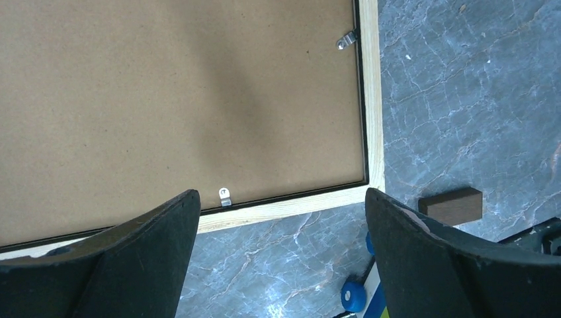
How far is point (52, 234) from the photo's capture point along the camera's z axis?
22.8cm

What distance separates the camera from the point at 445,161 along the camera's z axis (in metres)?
0.276

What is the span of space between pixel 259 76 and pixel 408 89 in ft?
0.435

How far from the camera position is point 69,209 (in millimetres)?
225

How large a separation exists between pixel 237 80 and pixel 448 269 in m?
0.188

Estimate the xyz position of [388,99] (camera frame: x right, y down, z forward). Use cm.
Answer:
(9.1, -5.4, 25.2)

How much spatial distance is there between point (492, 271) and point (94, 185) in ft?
0.830

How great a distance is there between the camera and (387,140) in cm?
26.1

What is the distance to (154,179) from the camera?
0.750 ft

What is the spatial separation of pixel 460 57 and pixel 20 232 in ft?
1.294

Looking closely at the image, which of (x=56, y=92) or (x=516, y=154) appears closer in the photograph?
(x=56, y=92)

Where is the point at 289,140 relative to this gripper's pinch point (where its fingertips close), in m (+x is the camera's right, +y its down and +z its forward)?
(0.006, -0.034, 0.088)

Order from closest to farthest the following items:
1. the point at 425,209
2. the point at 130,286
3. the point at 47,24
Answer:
the point at 130,286 → the point at 47,24 → the point at 425,209

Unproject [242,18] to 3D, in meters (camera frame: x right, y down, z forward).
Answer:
(-0.031, -0.103, 0.208)

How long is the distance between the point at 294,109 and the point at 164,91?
0.100 metres

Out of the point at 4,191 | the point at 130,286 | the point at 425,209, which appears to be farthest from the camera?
the point at 425,209

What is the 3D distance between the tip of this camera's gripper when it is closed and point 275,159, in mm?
92

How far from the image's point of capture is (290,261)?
0.278 metres

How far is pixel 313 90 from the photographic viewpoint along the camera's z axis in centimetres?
22.9

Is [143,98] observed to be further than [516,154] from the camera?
No

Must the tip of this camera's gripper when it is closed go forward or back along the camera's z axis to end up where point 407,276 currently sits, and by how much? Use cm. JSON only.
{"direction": "back", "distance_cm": 5.1}

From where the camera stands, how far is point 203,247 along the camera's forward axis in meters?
0.261

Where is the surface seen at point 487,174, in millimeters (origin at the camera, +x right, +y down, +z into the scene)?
(206, 15, 288)

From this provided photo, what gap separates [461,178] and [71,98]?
346 mm

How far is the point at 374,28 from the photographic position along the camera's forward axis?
0.706 ft

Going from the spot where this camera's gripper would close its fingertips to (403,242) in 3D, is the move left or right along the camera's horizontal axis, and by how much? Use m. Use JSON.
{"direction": "right", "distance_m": 0.044}
